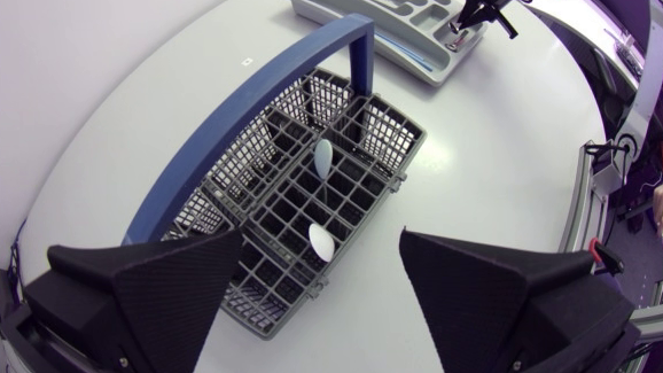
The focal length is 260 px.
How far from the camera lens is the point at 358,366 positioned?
251 mm

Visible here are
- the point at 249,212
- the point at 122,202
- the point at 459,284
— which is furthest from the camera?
the point at 122,202

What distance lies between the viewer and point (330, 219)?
192mm

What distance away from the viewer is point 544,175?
326 millimetres

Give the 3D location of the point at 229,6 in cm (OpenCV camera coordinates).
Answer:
(-24.5, -43.6, 48.6)

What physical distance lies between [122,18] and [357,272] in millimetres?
647

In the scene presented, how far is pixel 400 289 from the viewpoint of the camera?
282 millimetres

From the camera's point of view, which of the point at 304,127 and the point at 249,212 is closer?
the point at 249,212

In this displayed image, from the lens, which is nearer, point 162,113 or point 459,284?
point 459,284

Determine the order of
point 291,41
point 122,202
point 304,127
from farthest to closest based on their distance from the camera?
point 291,41
point 122,202
point 304,127

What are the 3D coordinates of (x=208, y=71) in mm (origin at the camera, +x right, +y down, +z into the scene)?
(-226, -209, 405)

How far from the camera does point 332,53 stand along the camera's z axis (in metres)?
0.134

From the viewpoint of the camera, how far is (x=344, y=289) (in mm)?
284

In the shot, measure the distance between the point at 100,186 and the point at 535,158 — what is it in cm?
75.6

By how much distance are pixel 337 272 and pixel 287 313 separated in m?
0.130

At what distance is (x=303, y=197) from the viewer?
0.208 metres

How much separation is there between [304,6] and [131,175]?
0.439 meters

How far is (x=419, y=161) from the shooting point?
1.108 feet

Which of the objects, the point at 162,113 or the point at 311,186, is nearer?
the point at 311,186

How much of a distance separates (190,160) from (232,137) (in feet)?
0.071

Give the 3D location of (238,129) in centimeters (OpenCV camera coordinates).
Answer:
(-4.2, -2.6, 11.0)

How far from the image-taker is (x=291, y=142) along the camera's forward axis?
0.714 ft

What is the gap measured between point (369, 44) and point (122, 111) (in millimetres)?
505
